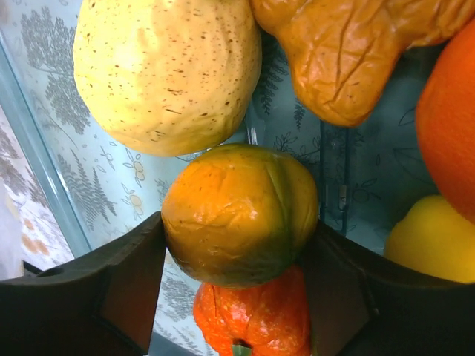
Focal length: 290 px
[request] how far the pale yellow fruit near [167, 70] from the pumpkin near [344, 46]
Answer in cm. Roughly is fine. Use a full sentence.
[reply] In the real scene, the pale yellow fruit near [167, 70] and the pumpkin near [344, 46] are separated by 6 centimetres, point to point.
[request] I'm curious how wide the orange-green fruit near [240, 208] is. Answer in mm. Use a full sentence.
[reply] The physical width of the orange-green fruit near [240, 208] comes out to 59 millimetres.
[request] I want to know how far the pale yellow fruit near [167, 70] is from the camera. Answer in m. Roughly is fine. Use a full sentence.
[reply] Relative to the camera, the pale yellow fruit near [167, 70] sits at a depth of 0.09 metres.
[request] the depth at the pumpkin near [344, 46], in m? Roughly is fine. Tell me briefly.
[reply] The depth of the pumpkin near [344, 46] is 0.09 metres.
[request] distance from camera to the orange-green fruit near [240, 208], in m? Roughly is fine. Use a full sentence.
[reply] From the lens, the orange-green fruit near [240, 208] is about 0.10 metres away.
